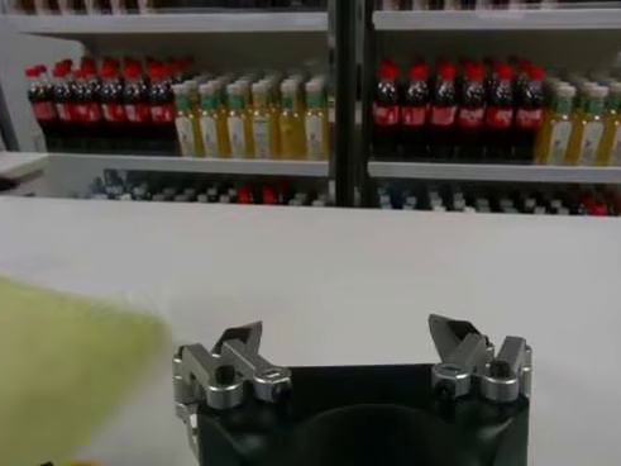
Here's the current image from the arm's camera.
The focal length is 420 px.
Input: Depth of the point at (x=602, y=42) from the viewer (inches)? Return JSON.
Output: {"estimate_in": 45.8}
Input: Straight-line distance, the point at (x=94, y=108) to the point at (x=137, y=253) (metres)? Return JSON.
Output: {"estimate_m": 0.854}
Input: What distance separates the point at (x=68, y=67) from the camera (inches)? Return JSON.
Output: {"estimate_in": 48.9}
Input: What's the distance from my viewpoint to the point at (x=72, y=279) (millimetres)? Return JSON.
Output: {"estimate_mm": 469}
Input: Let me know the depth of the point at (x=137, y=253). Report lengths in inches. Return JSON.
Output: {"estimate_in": 20.5}
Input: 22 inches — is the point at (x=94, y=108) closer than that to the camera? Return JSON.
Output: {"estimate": false}
